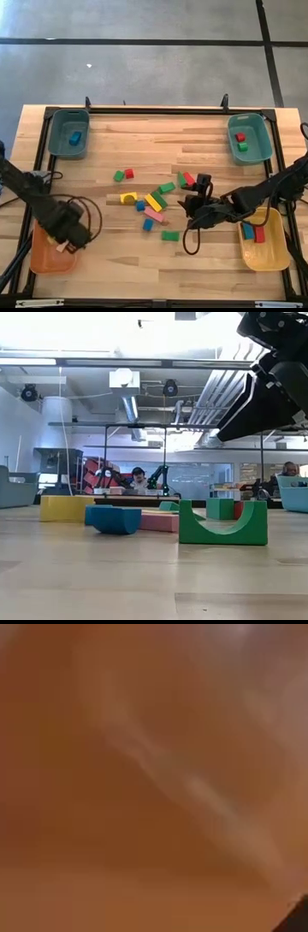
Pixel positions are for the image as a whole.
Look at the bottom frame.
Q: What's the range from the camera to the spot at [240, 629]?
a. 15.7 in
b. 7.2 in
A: b
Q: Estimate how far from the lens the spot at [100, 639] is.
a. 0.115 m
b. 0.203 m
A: b
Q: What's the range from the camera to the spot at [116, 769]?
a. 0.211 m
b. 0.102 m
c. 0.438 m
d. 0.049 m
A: a
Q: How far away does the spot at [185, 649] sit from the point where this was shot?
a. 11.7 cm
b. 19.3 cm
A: b
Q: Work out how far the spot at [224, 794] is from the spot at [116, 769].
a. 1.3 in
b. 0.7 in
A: a
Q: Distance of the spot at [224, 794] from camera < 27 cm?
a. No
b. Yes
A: b
